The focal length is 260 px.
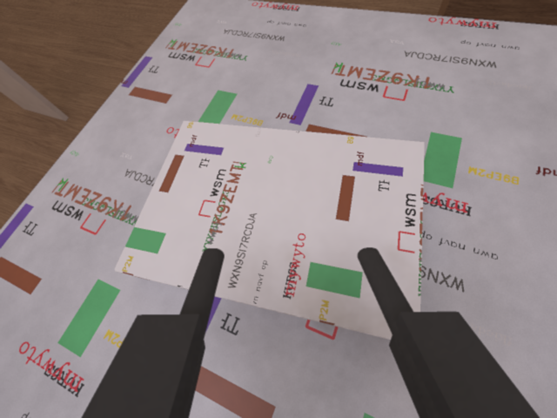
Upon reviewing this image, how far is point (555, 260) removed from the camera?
0.661 feet

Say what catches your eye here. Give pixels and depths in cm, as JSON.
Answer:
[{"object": "book", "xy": [285, 219], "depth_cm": 21.5}]

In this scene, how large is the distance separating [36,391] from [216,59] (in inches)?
15.69

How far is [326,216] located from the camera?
0.692ft

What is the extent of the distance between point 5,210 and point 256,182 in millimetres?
2045

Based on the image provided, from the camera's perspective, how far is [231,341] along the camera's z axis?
0.21m

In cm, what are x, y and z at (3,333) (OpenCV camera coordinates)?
(-25.2, 11.4, 24.0)

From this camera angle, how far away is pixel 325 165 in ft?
0.76

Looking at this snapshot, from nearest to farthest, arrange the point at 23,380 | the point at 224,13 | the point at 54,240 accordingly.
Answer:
the point at 23,380 < the point at 54,240 < the point at 224,13

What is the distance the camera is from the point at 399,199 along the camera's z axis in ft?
0.68

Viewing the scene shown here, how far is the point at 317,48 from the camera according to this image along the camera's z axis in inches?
13.35

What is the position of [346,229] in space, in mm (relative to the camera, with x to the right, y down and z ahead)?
(53, 16, 204)

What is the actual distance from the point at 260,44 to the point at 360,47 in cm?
13.3

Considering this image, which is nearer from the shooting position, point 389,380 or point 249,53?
point 389,380

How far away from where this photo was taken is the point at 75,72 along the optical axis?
200.3cm

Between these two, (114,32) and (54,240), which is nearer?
(54,240)

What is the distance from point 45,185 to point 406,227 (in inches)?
15.28

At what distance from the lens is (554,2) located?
100.1 cm
